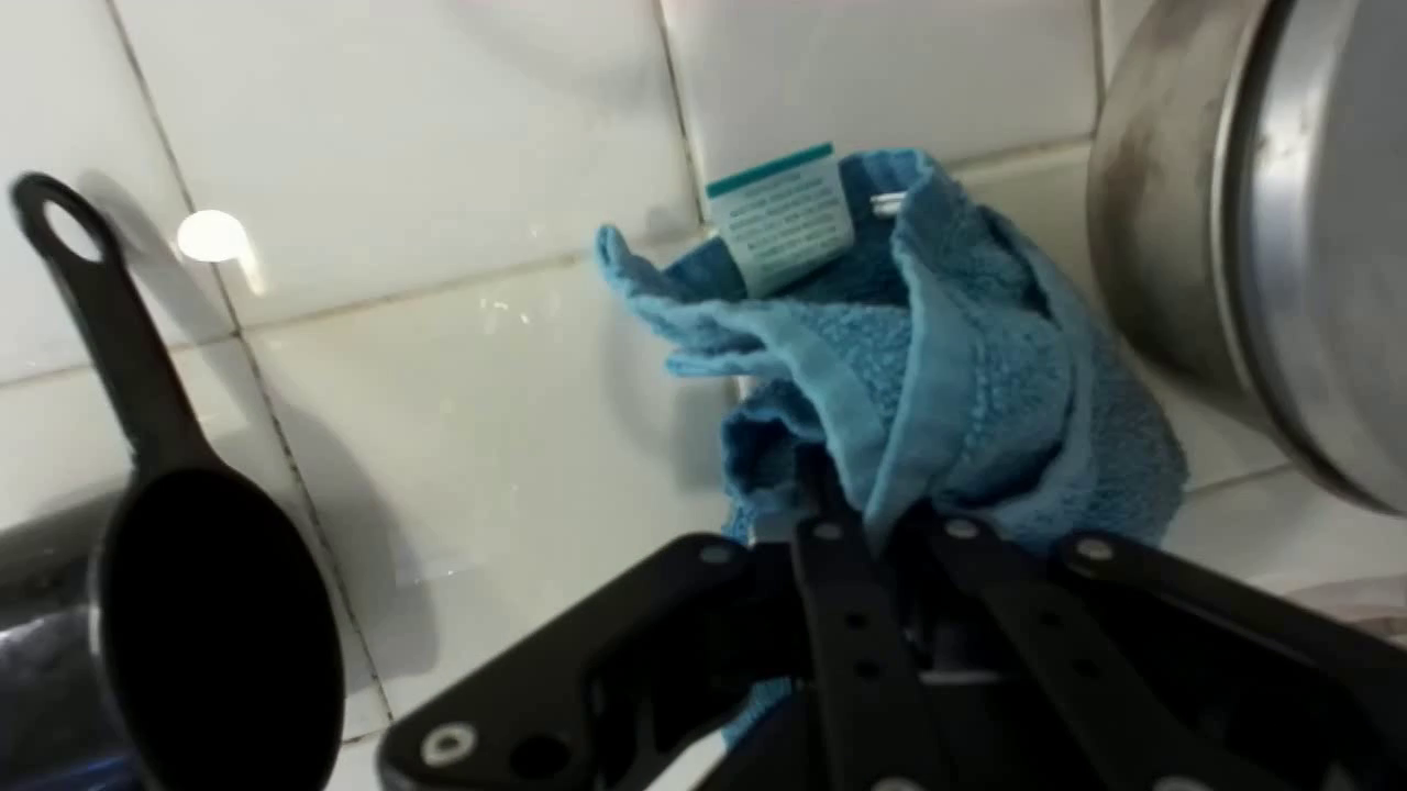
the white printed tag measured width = 2.8 cm
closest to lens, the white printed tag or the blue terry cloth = the blue terry cloth
